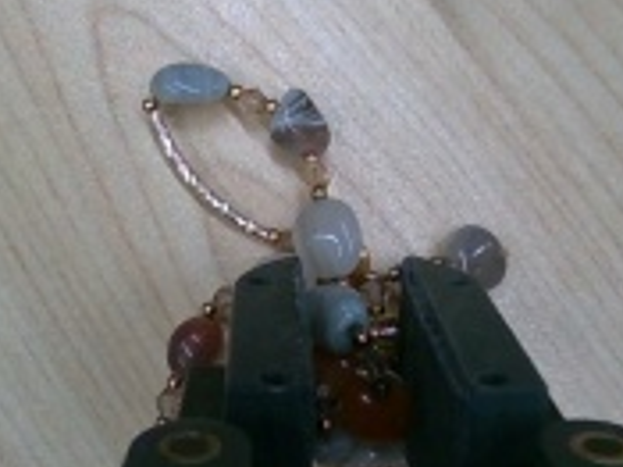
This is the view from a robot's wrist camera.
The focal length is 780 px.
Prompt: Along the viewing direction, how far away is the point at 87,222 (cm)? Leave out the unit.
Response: 11.4

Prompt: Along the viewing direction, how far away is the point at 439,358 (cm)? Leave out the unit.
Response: 7.9

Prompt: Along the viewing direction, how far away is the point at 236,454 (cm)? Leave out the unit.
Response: 6.7

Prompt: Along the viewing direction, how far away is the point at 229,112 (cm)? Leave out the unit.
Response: 11.7

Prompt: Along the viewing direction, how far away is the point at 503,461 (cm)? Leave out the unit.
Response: 7.3

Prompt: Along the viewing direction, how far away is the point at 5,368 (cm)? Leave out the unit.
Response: 11.1

